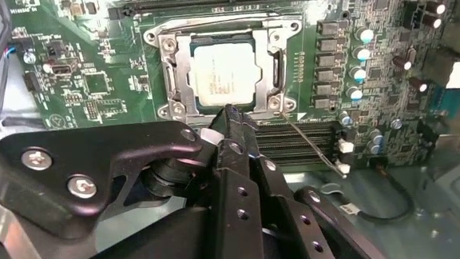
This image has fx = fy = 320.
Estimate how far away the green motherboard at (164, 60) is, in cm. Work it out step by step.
Real size ≈ 27.7 cm
Endpoints: (21, 60), (426, 60)
Apparent size = 426 - 21 = 405 px
Depth = focal length · real size / apparent size = 320 · 27.7 / 405 = 21.9 cm
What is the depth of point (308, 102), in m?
0.23
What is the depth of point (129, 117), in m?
0.24
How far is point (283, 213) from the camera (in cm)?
9.5
